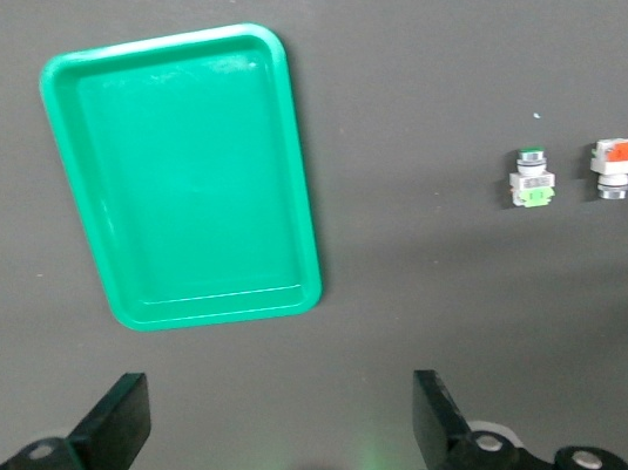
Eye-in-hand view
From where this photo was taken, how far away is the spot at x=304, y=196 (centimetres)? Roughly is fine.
51 cm
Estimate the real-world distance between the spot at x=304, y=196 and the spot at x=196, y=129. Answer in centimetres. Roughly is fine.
14 cm
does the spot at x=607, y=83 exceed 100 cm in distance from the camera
no
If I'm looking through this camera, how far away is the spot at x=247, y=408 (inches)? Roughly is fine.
25 in
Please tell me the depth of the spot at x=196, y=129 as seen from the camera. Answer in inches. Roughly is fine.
20 in
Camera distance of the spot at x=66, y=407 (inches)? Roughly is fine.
26 in
